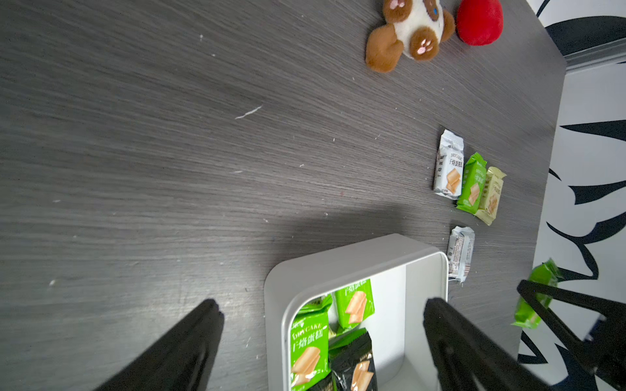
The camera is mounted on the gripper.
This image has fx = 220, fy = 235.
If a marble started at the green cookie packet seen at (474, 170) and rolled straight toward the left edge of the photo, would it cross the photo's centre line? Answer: Yes
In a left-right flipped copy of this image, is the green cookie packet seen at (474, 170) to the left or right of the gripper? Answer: Left
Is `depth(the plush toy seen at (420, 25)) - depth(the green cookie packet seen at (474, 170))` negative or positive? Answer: Negative
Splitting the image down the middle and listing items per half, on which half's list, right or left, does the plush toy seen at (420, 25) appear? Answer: Right
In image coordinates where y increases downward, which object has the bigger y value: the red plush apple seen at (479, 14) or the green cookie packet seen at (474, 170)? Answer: The green cookie packet
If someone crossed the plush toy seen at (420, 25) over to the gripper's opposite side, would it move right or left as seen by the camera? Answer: Left
